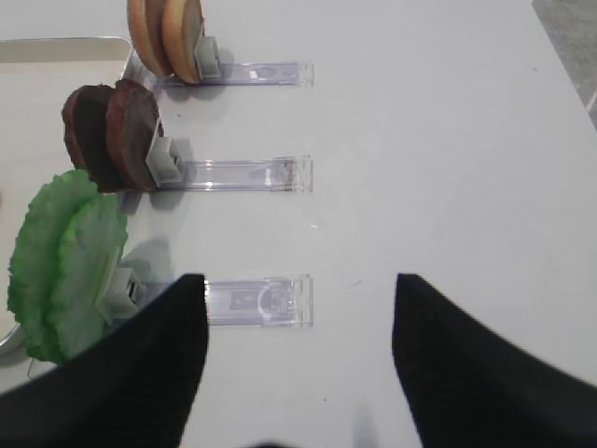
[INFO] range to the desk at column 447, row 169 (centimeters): 39.9
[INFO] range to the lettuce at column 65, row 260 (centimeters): 22.8
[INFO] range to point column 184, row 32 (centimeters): 39.8
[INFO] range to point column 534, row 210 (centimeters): 37.1
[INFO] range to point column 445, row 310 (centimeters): 9.7
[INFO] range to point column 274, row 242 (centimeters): 35.0
